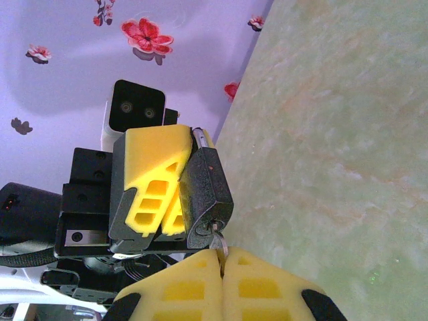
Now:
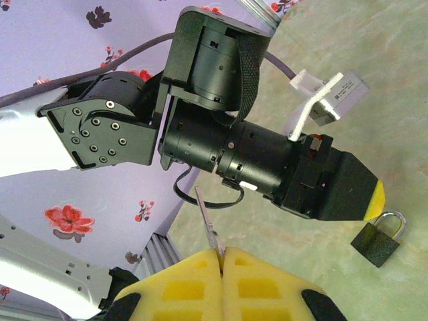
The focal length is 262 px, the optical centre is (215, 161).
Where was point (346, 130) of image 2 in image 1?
[412, 53]
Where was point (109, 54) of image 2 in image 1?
[100, 5]
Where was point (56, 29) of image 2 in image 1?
out of view
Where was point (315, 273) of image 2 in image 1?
[369, 263]
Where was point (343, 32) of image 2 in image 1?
out of view
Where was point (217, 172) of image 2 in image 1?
moved
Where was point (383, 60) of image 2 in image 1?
out of view
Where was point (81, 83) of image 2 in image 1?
moved
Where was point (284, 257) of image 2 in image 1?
[324, 236]
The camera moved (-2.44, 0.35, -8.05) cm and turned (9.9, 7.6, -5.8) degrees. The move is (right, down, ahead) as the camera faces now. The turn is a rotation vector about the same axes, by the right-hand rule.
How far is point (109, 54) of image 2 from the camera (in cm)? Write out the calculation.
Match in image 1: (100, 5)
Lens distortion: small
With the camera's turn undone = (100, 5) rotated by (-9.9, -7.6, 5.8) degrees = (83, 42)
Disparity in x = 83 − 109 = -26 px
Pixels from centre = 83 − 215 = -132 px
Depth = (focal length × move right − pixels from centre × move ahead) ÷ disparity = (262 × (-2.44) − (-132) × (-8.05)) ÷ (-26) = (-639.28 − 1062.6) ÷ (-26) = -1701.88 ÷ (-26) = 65.5 cm
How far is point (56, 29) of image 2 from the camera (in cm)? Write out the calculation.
Match in image 1: out of view, so can't triangulate
Depth ≈ 60.5 cm
